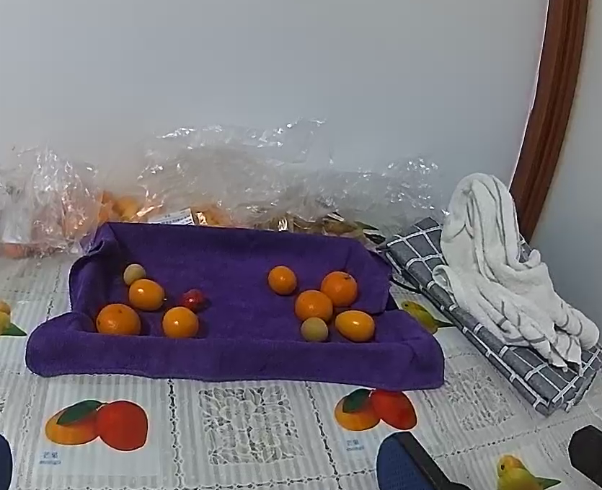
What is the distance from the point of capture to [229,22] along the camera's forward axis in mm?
542

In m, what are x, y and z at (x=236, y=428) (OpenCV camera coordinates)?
(-0.048, 0.148, 0.335)

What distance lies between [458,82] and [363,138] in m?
0.199

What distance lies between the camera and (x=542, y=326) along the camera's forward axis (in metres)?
0.471

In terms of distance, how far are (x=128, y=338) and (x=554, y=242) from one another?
75.4 cm

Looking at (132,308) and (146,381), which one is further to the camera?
(132,308)

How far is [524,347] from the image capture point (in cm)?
49.1

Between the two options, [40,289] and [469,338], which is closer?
[40,289]

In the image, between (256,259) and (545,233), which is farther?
(545,233)

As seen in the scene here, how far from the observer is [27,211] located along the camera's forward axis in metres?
0.455

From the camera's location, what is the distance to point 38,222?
1.507 feet

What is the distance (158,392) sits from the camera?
1.137 feet

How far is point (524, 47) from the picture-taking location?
2.207ft

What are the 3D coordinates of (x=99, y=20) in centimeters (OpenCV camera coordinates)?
(-24.2, -30.8, 48.9)

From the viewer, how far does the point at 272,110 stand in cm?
62.0

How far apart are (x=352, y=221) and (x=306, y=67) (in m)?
0.231

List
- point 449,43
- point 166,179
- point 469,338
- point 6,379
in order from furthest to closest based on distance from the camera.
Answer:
point 449,43, point 166,179, point 469,338, point 6,379

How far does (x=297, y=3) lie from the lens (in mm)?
555

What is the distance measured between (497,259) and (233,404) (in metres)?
0.365

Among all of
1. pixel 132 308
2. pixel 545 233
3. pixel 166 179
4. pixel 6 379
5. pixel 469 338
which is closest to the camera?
pixel 6 379

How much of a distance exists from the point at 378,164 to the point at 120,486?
53.0 cm

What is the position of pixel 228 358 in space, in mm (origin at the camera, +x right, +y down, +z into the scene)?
(-61, 97, 368)

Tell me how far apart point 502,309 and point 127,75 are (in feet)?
1.827
